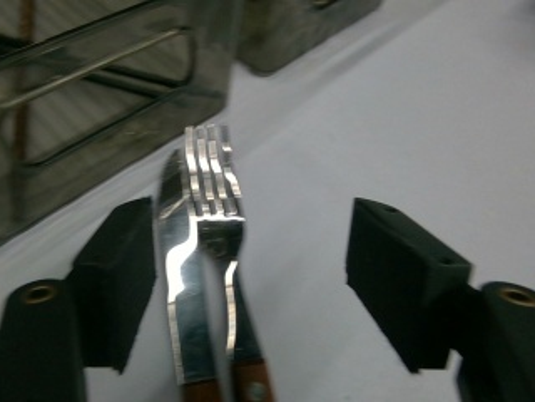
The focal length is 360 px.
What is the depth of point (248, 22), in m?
0.21
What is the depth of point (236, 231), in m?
0.16
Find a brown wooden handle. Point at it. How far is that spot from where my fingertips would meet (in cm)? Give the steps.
Where the fingertips would meet: at (251, 225), depth ≈ 11.4 cm
Brown wooden handle: at (251, 377), depth ≈ 12.6 cm
Ahead = object depth - fingertip depth = 12.6 - 11.4 = 1.2 cm
Right of the fingertips ≈ 0.1 cm
Down from the fingertips ≈ 5.4 cm
Straight-line distance = √(ahead² + right² + down²) = √(1.2² + 0.1² + 5.4²) = 5.5 cm
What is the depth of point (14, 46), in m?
0.22
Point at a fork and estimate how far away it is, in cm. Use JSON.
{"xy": [214, 186], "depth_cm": 17.6}
